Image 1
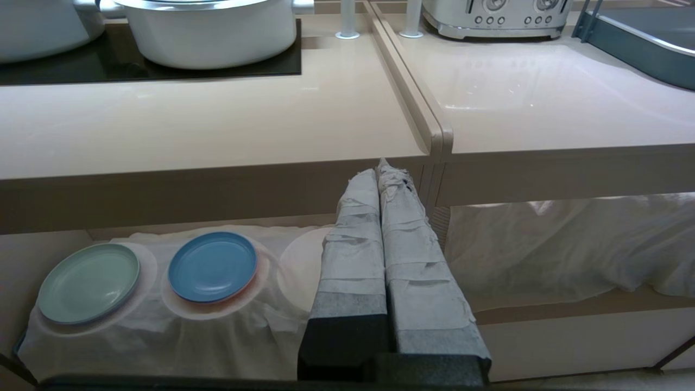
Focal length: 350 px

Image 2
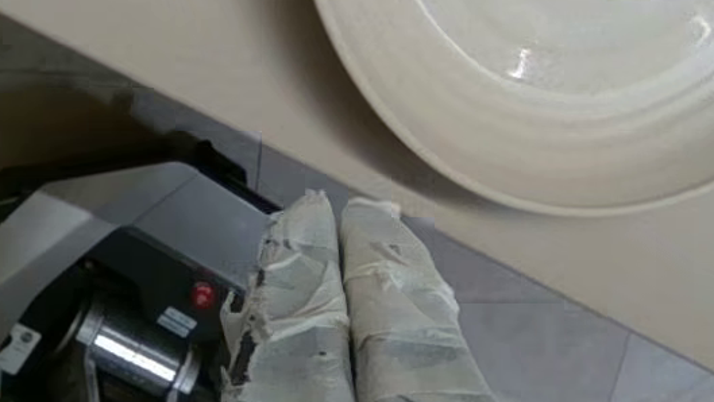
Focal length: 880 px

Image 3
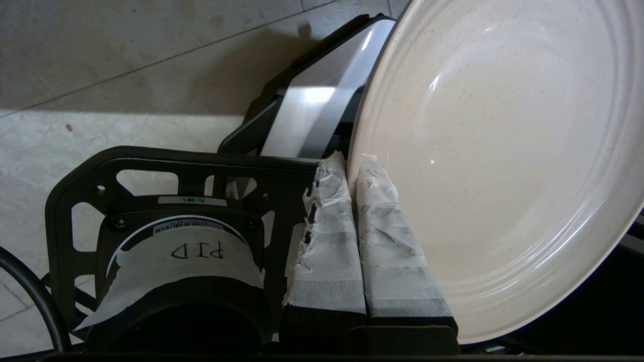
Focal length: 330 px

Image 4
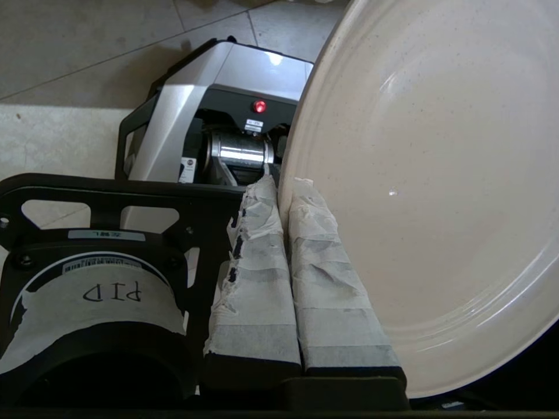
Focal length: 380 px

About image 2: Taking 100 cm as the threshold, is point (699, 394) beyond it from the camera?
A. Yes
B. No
A.
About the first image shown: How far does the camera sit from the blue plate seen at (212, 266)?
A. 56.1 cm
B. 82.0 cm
B.
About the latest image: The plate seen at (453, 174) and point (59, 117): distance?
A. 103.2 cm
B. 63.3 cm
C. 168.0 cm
A.
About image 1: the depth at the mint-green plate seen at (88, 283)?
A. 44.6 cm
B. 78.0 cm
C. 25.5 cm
B.
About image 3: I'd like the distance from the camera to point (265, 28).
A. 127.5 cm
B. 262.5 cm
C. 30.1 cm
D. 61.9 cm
D.
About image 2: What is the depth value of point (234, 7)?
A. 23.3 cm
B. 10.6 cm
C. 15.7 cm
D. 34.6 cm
A.
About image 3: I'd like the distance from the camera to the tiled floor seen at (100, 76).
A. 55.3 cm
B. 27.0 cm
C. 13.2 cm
A.
